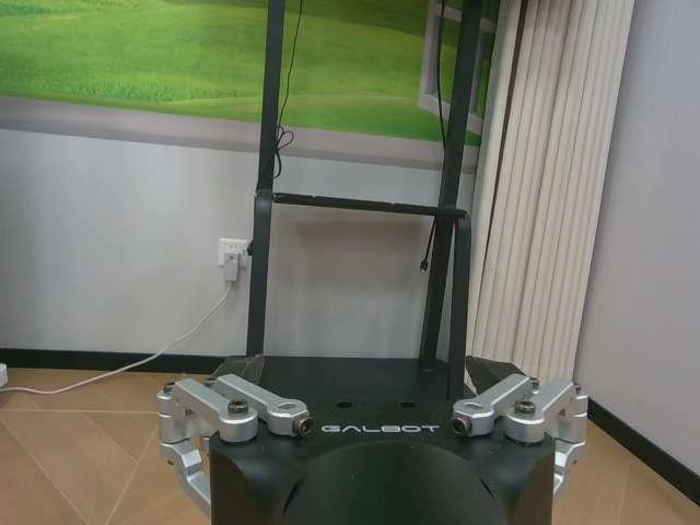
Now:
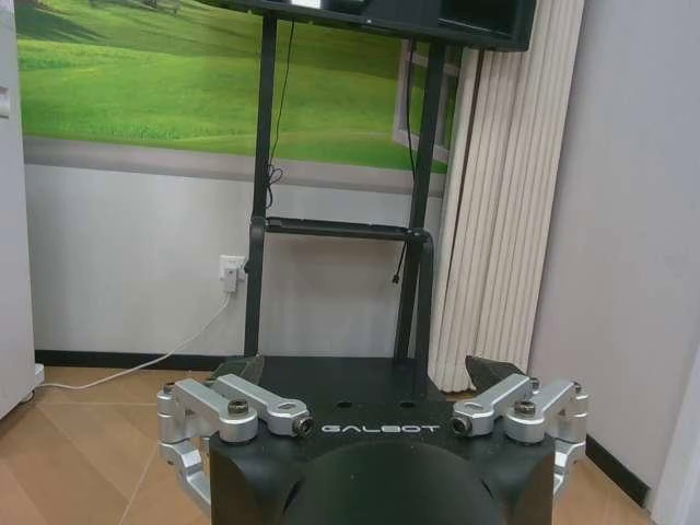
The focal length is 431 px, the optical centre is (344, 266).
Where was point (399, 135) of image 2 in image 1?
[427, 100]
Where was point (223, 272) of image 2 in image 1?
[223, 259]
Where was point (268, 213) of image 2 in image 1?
[276, 186]
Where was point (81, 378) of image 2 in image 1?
[55, 382]
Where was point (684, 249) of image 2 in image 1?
out of view
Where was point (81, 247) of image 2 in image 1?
[57, 228]
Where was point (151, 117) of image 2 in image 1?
[140, 75]
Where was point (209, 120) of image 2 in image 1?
[207, 80]
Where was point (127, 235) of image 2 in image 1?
[111, 214]
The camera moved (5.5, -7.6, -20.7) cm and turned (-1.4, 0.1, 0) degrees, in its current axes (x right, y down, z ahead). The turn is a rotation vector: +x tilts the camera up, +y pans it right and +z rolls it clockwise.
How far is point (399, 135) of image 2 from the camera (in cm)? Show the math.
Match in image 1: (427, 100)
Lens distortion: small
Without the rotation = (427, 100) rotated by (1.4, -0.1, 0) degrees = (427, 88)
Parallax in y = 88 - 135 = -47 px
Pixels from centre = 88 - 266 = -178 px
Depth = (focal length * move down - pixels from centre * move ahead) / parallax = (431 * (-7.6) - (-178) * (-20.7)) / (-47) = (-3275.6 - 3684.6) / (-47) = -6960.2 / (-47) = 148.1 cm
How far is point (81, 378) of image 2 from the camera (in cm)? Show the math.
Match in image 1: (55, 382)
Lens distortion: small
Without the rotation = (55, 382) rotated by (1.4, -0.1, 0) degrees = (56, 371)
Parallax in x = 56 - 81 = -25 px
Pixels from centre = 56 - 344 = -288 px
Depth = (focal length * move right - pixels from centre * move ahead) / parallax = (431 * 5.5 - (-288) * (-20.7)) / (-25) = (2370.5 - 5961.6) / (-25) = -3591.1 / (-25) = 143.6 cm
